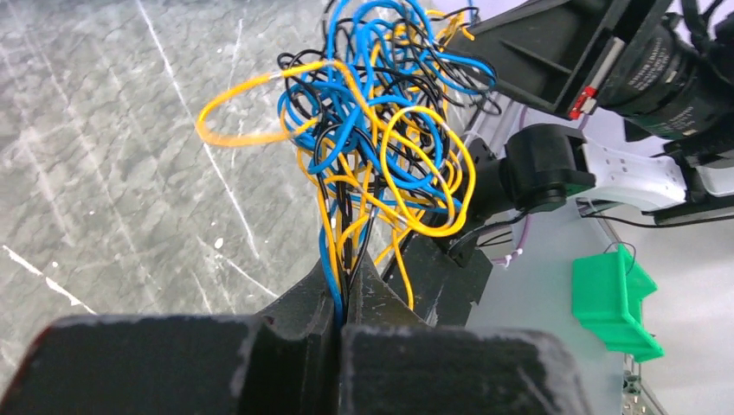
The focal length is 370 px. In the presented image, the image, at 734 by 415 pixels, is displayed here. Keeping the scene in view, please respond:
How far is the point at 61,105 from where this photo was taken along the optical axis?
0.243m

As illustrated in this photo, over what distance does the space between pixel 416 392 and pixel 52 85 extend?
31.4 cm

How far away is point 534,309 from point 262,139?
1.403 ft

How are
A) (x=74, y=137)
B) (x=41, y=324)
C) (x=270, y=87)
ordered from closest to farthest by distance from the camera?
(x=41, y=324) → (x=74, y=137) → (x=270, y=87)

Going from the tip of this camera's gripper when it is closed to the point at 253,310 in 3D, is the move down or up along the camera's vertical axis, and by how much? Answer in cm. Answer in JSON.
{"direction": "down", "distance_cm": 6.0}

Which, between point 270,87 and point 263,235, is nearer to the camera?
point 263,235

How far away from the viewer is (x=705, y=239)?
0.879 m

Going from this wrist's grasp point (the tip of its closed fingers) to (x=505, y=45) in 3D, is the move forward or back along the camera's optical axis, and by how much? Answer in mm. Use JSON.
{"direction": "forward", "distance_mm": 71}

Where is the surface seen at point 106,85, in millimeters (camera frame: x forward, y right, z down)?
(262, -185, -89)

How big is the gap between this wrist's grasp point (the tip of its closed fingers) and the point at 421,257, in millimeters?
271

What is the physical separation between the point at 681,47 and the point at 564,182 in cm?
15.5

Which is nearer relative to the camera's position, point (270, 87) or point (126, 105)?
point (126, 105)

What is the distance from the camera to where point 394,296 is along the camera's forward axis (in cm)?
9.4

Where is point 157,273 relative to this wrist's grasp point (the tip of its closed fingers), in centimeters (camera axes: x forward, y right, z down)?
(10.2, -13.5, 2.6)

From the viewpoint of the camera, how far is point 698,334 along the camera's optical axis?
105.8 centimetres

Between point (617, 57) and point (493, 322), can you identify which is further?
point (493, 322)

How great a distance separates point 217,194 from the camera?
0.292 m

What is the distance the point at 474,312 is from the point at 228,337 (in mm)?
441

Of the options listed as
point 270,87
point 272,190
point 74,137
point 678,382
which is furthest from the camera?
point 678,382

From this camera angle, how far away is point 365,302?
88 millimetres

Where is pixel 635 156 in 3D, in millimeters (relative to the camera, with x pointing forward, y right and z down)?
(427, 311, -61)

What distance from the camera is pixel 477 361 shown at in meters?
0.032

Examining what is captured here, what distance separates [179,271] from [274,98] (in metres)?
0.179

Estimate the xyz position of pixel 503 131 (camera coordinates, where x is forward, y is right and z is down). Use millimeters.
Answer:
(608, 224, -127)

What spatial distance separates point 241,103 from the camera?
325 mm

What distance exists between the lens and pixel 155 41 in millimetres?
293

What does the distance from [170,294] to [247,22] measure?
258mm
